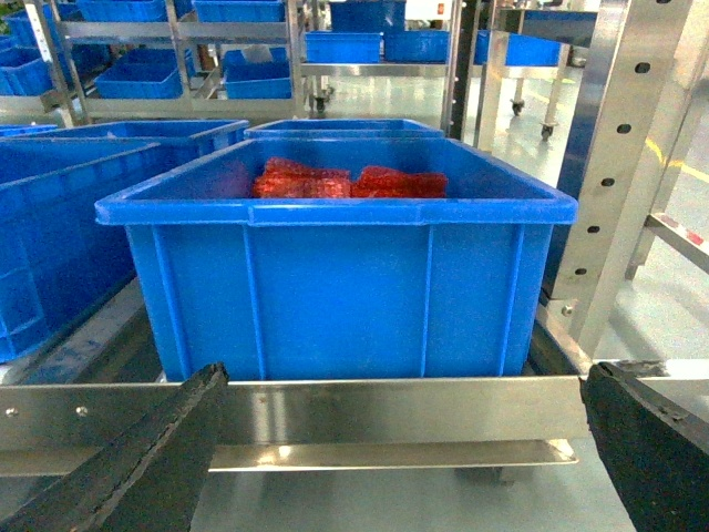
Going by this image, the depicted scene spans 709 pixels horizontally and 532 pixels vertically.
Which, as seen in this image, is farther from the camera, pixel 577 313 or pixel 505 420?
pixel 577 313

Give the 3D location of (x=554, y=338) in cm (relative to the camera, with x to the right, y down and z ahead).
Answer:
(18.3, 6.1, 42.1)

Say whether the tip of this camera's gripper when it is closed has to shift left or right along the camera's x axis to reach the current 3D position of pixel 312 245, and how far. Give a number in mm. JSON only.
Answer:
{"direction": "left", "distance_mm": 45}

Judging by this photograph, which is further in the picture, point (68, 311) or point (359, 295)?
point (68, 311)

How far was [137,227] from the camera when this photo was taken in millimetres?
319

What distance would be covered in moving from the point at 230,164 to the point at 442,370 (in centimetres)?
40.0

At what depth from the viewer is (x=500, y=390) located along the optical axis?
371mm

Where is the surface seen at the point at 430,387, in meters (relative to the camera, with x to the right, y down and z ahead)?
(0.056, 0.093, 0.367)

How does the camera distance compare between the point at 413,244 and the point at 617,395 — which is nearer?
the point at 617,395

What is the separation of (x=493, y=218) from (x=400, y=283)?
82 millimetres

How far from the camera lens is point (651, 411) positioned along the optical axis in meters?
0.082

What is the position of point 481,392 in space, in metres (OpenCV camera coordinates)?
(0.099, 0.099, 0.371)

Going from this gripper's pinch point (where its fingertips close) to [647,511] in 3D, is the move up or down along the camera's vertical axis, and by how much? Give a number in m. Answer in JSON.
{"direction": "down", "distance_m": 0.021}

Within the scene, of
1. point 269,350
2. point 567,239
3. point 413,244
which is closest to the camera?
point 413,244

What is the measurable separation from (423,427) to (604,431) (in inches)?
12.02

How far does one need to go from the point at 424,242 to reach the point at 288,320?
0.123 meters

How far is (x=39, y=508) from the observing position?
0.195 feet

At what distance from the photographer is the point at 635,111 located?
37.9 cm

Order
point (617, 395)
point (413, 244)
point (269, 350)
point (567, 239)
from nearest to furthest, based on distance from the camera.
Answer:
point (617, 395) → point (413, 244) → point (269, 350) → point (567, 239)

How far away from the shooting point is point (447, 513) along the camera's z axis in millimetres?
641

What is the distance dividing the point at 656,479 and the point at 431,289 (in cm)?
26.3

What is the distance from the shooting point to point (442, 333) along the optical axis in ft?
1.178

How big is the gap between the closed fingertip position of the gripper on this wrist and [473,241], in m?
0.239

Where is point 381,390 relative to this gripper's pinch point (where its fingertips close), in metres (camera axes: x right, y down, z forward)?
(0.006, 0.073, 0.265)

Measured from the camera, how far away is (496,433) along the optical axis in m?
0.388

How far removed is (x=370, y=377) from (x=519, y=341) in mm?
127

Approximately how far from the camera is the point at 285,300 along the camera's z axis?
13.49 inches
